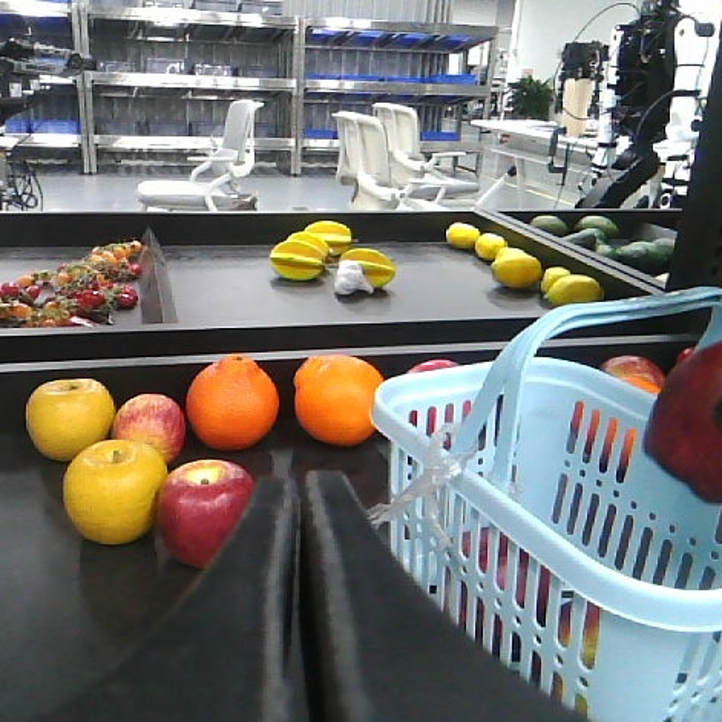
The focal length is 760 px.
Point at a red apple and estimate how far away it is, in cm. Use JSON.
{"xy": [203, 502], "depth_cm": 56.2}
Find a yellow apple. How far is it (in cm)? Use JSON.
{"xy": [69, 413], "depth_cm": 70.6}
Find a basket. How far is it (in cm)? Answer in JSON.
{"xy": [649, 604], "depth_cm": 34.2}
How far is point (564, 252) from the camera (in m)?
1.358
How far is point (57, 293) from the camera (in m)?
1.172
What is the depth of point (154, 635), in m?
0.074
